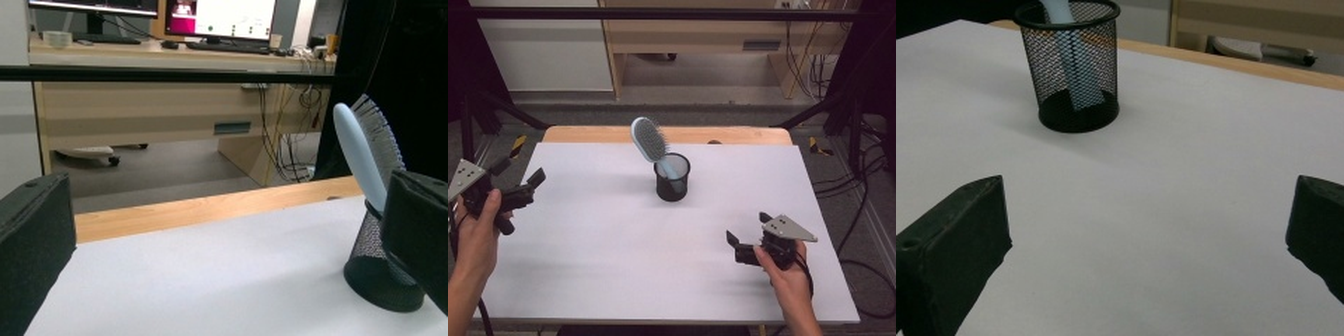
farther object (the brush at x=366, y=144 | the cup at x=379, y=268): the cup
distance camera to the point at x=442, y=42: 1.372 m
real distance the point at x=225, y=214 to the cup at x=379, y=268: 0.230 m
the point at x=95, y=308 camera depth: 0.301 m
the point at x=296, y=52 / the brush at x=366, y=144 distance: 1.680 m
viewer distance to the point at x=225, y=164: 2.165 m
spatial distance the point at x=442, y=42 to the point at x=95, y=308: 1.598 m
the point at x=225, y=214/the point at x=214, y=121 closer to camera: the point at x=225, y=214
